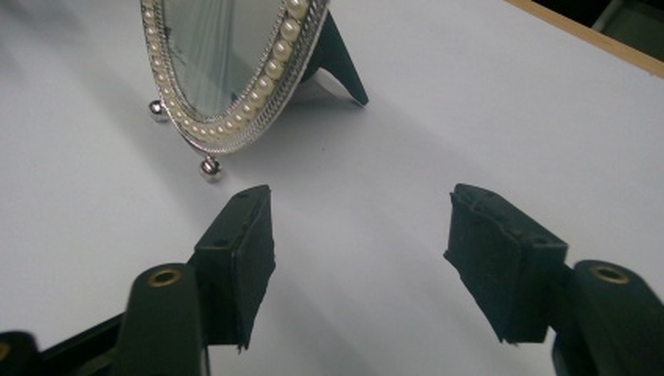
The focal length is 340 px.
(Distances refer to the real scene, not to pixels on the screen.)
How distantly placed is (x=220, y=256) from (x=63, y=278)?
113 mm

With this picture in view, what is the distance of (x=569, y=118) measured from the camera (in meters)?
0.260

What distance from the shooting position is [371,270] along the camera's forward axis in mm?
161

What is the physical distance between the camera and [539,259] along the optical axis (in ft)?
0.227

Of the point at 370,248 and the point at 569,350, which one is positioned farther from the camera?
the point at 370,248

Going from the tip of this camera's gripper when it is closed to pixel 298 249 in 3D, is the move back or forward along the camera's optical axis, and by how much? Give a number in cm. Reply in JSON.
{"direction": "forward", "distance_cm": 4.9}

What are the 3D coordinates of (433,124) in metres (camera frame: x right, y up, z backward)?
(0.070, 0.044, -0.231)

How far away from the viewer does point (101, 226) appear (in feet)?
0.506

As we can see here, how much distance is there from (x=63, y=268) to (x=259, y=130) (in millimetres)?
100

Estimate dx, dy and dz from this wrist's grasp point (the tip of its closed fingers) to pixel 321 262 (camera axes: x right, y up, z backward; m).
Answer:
(-0.013, -0.026, -0.047)

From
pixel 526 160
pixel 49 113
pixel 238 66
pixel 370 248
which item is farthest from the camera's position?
pixel 526 160

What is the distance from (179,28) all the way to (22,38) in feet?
0.466

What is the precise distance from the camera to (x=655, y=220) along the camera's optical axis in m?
0.208

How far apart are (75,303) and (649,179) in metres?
0.337

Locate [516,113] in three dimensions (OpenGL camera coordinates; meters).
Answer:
(0.139, 0.056, -0.253)

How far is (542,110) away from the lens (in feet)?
0.856

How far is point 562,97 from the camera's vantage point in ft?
0.904

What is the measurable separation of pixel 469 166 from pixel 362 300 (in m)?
0.114

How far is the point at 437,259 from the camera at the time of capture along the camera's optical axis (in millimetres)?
170

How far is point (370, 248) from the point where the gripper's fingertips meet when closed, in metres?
0.060

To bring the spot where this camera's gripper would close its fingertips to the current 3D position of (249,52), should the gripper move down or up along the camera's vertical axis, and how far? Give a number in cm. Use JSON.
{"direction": "up", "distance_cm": 6.5}

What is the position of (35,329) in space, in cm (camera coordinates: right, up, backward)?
(-11.0, -5.3, -12.6)

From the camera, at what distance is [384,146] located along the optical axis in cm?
21.2

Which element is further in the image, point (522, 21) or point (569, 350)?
point (522, 21)

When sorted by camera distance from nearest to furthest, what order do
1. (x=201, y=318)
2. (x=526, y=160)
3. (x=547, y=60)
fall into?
(x=201, y=318), (x=526, y=160), (x=547, y=60)

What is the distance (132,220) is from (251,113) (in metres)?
0.077

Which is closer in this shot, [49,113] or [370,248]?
[370,248]
